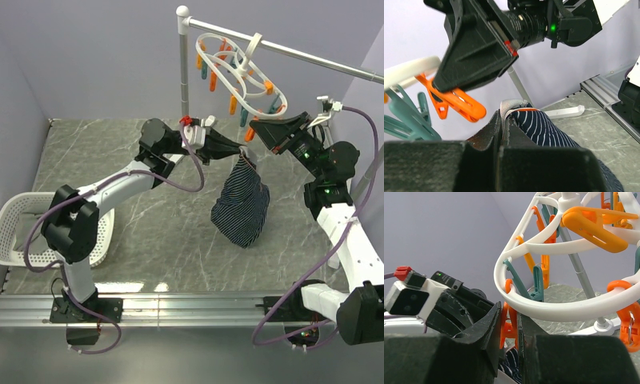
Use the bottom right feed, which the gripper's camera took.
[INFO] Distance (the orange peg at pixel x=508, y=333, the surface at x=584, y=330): 50.2 cm.
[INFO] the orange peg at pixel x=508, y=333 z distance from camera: 13.9 cm.
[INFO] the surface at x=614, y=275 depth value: 57.3 cm.
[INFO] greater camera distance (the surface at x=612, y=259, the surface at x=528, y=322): The surface at x=612, y=259.
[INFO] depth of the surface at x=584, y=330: 55.6 cm.
